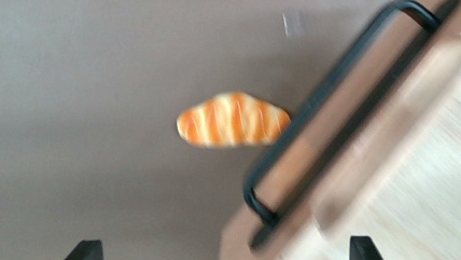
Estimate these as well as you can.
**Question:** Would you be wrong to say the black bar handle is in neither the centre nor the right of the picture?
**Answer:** yes

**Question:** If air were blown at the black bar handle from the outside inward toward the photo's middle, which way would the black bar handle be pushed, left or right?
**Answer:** left

